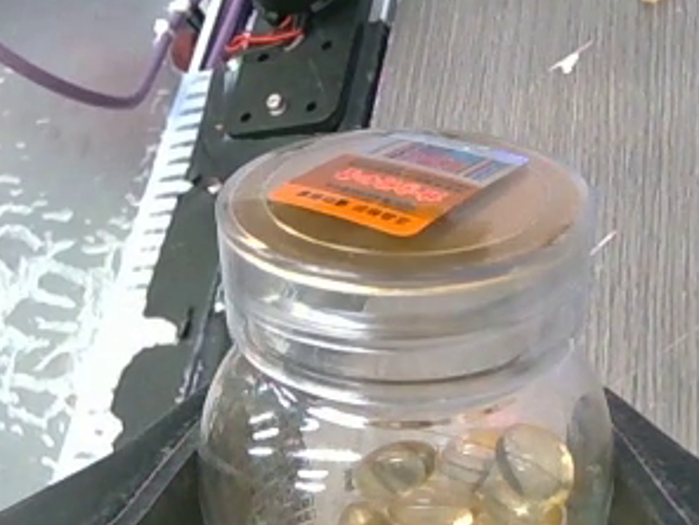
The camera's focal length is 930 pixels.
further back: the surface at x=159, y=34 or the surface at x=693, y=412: the surface at x=159, y=34
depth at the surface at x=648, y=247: 358 millimetres
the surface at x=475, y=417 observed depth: 90 millimetres
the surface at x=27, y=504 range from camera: 96 millimetres
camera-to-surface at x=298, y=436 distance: 92 millimetres
